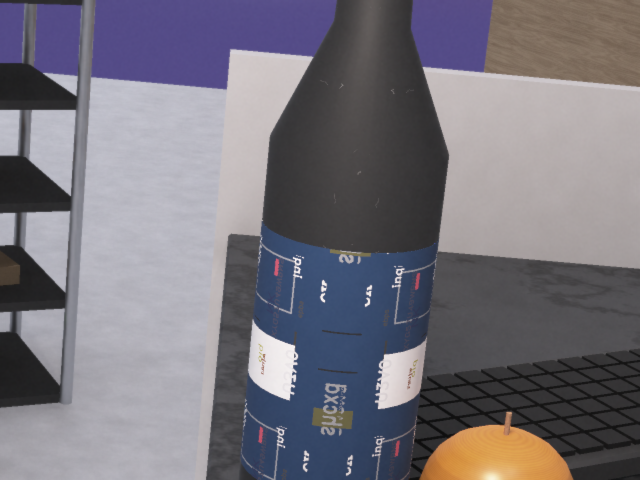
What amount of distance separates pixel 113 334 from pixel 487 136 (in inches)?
68.25

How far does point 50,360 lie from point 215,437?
189.2cm

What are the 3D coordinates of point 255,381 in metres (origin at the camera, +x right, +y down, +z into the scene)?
(-0.028, 0.061, 0.671)

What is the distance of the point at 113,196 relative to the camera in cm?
372.2

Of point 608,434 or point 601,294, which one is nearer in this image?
point 608,434

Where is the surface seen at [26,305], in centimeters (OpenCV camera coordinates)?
(-45.3, 10.1, 241.4)

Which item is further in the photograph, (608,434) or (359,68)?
(608,434)

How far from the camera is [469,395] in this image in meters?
0.86

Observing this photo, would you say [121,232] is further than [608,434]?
Yes

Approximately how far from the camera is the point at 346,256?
0.63 metres

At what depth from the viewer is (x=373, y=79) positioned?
62.7cm

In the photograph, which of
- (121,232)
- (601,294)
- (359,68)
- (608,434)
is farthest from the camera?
(121,232)

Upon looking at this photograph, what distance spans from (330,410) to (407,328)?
1.84 inches

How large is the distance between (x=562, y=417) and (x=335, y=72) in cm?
29.6

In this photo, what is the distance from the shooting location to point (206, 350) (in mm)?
1210

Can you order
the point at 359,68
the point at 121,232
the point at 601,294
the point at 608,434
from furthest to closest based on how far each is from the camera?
the point at 121,232
the point at 601,294
the point at 608,434
the point at 359,68

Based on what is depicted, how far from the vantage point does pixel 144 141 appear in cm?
431.0

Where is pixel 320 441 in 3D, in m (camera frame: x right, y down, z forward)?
(0.000, 0.084, 0.656)

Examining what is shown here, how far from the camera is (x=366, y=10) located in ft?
2.06

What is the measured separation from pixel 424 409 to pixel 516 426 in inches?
1.94

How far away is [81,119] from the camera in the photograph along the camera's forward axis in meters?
2.36

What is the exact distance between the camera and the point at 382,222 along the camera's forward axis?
2.070 feet

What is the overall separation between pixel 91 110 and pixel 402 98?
4077mm
